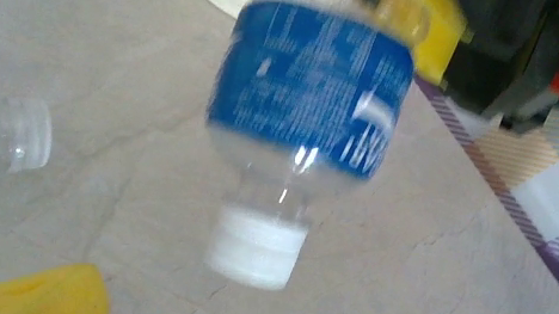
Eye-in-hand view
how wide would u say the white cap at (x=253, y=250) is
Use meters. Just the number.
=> 0.028
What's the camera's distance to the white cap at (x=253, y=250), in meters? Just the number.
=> 0.146
